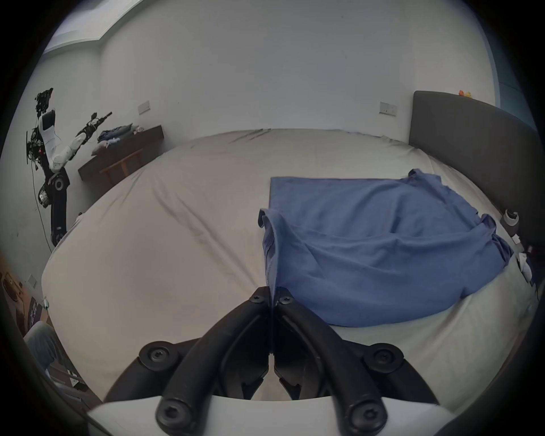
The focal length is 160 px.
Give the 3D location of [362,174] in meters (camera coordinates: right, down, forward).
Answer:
(0.266, -0.131, 0.422)

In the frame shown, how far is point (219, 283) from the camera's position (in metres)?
0.194

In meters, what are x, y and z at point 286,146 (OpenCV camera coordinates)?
(0.061, -0.330, 0.686)

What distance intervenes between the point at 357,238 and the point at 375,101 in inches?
52.71

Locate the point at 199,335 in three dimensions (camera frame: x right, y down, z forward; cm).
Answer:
(-8.3, 13.3, 14.1)

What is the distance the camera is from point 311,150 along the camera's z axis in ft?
2.066

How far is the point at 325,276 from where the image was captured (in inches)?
6.93

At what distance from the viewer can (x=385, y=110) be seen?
0.901m

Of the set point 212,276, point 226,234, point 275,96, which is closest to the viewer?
point 212,276

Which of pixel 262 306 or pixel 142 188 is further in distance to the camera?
pixel 142 188

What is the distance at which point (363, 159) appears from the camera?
0.538 metres

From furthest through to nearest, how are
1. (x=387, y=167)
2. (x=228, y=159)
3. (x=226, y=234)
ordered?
(x=228, y=159) > (x=387, y=167) > (x=226, y=234)

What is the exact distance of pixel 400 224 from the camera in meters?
0.234

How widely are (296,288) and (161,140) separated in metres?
1.740

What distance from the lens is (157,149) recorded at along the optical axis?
125.5 cm

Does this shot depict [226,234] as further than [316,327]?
Yes

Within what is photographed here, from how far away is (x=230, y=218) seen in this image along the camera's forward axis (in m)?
0.298

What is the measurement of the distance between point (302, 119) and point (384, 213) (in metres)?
1.109

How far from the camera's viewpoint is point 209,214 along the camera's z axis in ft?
1.031

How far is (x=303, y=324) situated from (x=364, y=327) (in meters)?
0.136

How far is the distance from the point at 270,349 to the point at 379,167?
607 mm

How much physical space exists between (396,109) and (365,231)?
4.646 feet

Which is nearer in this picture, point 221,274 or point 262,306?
point 262,306
